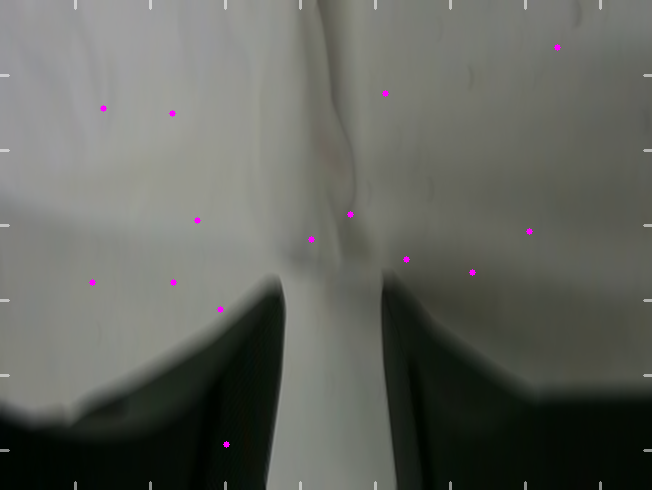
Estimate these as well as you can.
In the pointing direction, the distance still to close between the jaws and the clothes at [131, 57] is 102 mm.
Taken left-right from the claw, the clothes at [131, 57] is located 76 mm left.
